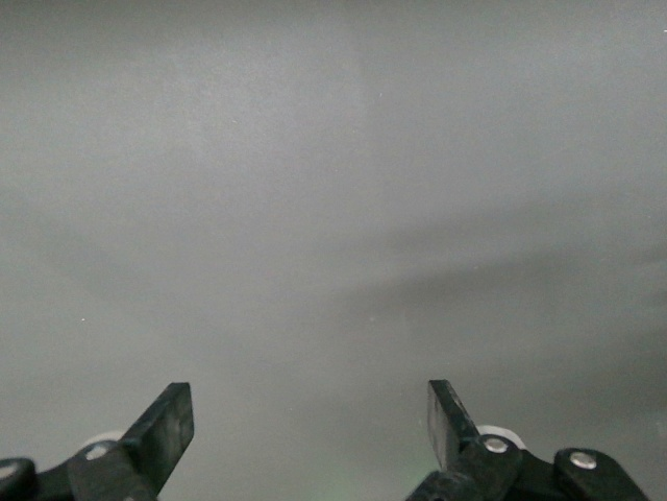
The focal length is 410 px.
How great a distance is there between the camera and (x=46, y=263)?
533mm

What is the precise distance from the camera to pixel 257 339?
1.854 ft

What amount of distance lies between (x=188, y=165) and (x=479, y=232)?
386 millimetres

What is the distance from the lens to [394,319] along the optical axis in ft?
1.843

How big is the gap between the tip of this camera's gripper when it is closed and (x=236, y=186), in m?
0.398

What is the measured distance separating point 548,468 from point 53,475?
128mm

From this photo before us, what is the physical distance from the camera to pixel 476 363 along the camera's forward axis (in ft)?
1.904

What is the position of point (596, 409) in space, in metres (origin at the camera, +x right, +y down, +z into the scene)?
(0.392, 0.233, 0.603)

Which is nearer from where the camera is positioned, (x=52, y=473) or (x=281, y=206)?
(x=52, y=473)

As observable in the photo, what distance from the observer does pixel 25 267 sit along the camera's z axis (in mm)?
534

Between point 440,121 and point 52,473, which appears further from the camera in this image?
point 440,121

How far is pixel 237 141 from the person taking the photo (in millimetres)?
500

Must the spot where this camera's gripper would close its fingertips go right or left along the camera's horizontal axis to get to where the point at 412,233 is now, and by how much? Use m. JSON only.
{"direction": "right", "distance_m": 0.110}

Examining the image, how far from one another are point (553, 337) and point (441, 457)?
521 mm

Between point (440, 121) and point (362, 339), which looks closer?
point (440, 121)

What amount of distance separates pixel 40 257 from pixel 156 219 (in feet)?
0.550

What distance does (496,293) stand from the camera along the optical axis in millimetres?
555

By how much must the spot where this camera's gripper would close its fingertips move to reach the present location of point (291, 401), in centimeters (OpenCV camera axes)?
(-5.6, 15.2, 42.6)

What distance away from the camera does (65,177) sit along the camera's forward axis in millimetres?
507

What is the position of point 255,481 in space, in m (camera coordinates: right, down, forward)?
(-0.126, 0.353, 0.624)

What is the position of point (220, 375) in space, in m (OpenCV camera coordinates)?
(-0.167, 0.172, 0.578)

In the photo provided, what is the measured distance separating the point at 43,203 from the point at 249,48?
1.078 ft

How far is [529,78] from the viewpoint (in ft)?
1.600

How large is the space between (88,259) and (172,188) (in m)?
0.153

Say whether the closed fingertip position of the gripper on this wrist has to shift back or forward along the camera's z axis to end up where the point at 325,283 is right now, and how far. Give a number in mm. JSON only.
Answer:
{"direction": "forward", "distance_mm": 383}
